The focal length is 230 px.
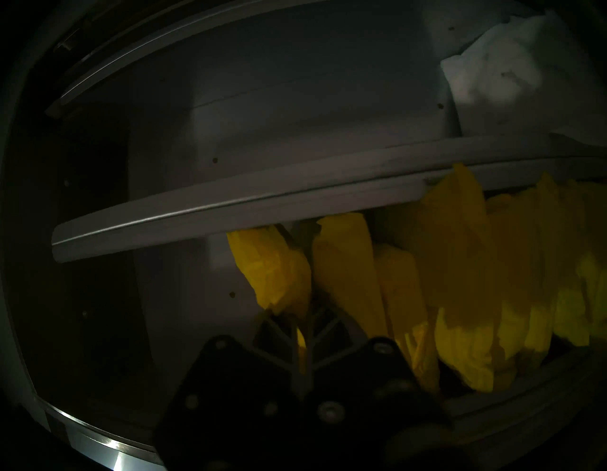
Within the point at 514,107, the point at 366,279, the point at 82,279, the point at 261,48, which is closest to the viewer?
the point at 366,279

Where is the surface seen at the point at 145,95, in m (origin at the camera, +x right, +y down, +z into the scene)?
(-0.125, -0.113, 0.159)

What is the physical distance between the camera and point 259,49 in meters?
0.140

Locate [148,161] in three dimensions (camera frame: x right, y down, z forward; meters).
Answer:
(-0.146, -0.071, 0.200)

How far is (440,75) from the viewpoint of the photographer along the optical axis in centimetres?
17.0

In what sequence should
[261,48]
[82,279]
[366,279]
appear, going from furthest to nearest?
[82,279] → [261,48] → [366,279]

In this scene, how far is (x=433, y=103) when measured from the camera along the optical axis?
0.171 metres

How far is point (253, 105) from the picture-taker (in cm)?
18.7

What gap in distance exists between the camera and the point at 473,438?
66 millimetres

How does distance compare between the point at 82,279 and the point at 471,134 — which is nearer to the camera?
the point at 471,134

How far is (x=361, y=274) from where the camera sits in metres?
0.091

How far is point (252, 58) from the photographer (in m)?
0.147

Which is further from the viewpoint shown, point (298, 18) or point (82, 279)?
point (82, 279)

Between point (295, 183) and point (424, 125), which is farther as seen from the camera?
point (424, 125)

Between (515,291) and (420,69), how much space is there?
0.612ft

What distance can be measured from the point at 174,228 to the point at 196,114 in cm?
14.1

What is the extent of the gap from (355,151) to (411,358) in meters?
0.148

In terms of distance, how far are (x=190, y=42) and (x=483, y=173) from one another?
17.6 centimetres

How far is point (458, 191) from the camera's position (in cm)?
8.4

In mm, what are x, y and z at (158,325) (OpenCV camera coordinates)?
(-134, 83, 198)

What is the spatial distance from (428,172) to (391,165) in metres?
0.016

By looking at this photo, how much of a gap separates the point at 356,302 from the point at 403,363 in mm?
28

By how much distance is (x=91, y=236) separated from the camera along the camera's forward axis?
114 mm
